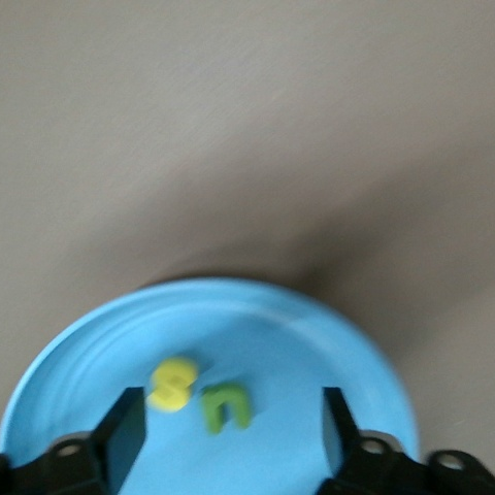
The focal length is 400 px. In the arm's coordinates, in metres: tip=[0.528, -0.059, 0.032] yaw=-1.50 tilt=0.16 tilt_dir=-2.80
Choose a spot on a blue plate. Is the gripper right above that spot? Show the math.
Blue plate: at (266, 337)
Going straight down, the gripper lands at: (234, 362)
Error right in the image ≈ 0.016 m
Error up in the image ≈ 0.013 m
Image right, in the arm's axes = (cos(yaw), sin(yaw)) = (cos(-1.50), sin(-1.50)) = (0.071, -0.997)
Image up, in the arm's axes = (-sin(yaw), cos(yaw)) = (0.997, 0.071)
Move = error right · image right + error up · image up = 0.016 · (0.071, -0.997) + 0.013 · (0.997, 0.071) = (0.014, -0.015) m
Goal = tip + move = (0.528, -0.059) + (0.014, -0.015) = (0.542, -0.074) m
Length of the move = √(0.014² + (-0.015)²) = 0.021 m
Lined up (within 0.02 m)? 0.021 ≥ 0.02, so no
